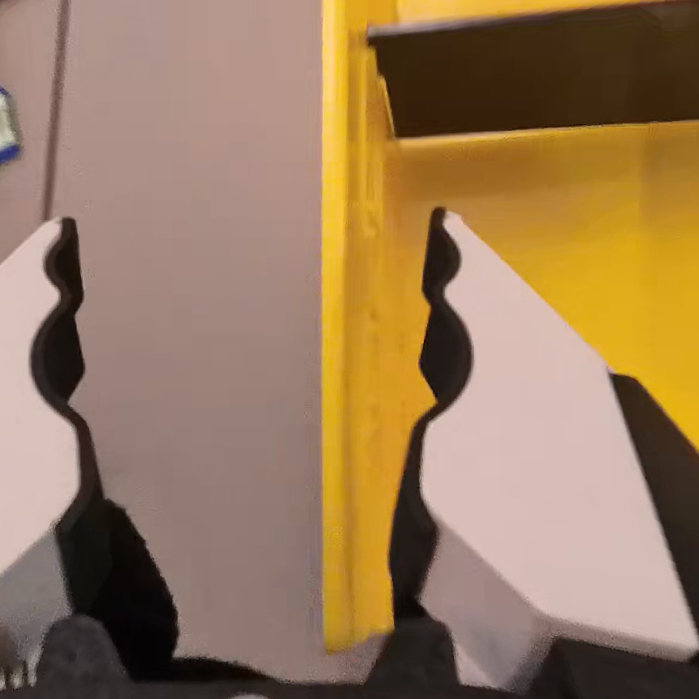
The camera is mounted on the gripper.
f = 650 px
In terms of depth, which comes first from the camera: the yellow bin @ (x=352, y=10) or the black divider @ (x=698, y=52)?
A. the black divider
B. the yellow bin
B
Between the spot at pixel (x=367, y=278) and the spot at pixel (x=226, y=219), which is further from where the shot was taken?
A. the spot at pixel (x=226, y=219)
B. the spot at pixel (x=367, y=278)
A
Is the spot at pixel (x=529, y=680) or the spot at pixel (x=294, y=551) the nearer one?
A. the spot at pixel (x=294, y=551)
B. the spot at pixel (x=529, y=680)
B
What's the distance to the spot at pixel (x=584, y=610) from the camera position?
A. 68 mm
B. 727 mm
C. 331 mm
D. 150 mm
A
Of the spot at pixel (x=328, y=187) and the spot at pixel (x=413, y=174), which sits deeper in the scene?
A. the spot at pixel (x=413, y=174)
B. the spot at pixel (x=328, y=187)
A
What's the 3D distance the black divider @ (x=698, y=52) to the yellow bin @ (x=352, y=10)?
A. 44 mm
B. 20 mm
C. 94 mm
C
